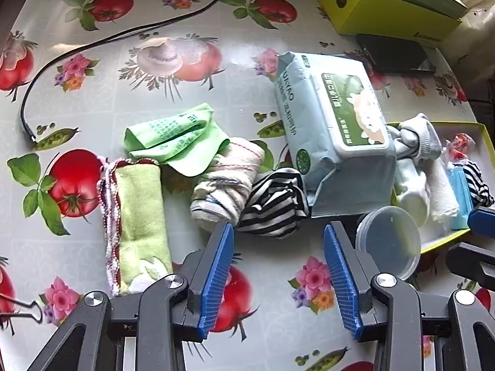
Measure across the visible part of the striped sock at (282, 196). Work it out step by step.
True size: about 6.8 cm
Edges: (266, 236), (294, 168)
Size in pixels = sqrt((294 - 266)^2 + (236 - 168)^2) = 74 px
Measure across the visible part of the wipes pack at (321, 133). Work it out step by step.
True size: about 10.1 cm
Edges: (288, 146), (382, 112)
Size in pixels = sqrt((382 - 288)^2 + (146 - 112)^2) = 100 px
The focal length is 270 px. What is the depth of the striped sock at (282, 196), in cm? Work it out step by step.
Depth = focal length * true size / size in pixels = 270 * 6.8 / 74 = 24.8 cm
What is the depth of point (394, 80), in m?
0.39
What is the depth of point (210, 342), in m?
0.20
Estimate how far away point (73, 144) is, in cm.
22.0
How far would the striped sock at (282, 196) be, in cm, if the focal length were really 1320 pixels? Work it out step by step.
Depth = focal length * true size / size in pixels = 1320 * 6.8 / 74 = 121.3 cm
